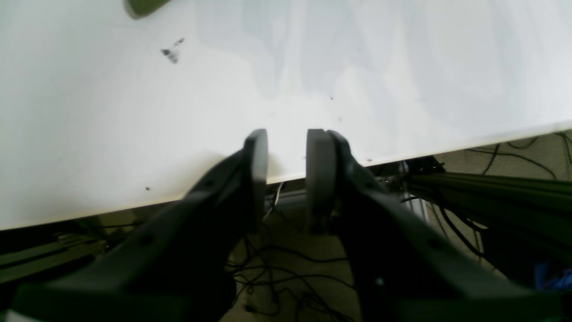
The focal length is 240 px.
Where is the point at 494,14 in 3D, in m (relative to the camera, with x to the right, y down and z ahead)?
(0.106, -0.077, 0.124)

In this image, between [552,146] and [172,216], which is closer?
[172,216]

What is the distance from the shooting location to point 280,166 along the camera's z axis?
15.1cm

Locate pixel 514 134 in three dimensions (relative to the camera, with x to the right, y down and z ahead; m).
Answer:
(0.116, -0.015, 0.124)

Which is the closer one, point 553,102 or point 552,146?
point 553,102

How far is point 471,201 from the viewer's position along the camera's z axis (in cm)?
35.2

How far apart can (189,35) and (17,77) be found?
165 millimetres

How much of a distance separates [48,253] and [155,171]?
1210 mm

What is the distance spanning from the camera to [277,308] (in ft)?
3.040

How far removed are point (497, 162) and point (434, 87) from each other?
2.855 ft

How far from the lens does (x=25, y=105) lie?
0.196 meters

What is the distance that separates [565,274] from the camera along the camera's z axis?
0.657ft

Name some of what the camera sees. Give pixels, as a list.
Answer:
- shirt [143, 6]

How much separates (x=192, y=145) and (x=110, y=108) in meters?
0.073

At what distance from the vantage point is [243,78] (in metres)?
0.156

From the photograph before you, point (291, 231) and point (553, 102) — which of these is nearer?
point (553, 102)

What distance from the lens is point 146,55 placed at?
0.171 metres

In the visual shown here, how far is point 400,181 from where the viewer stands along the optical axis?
709 mm
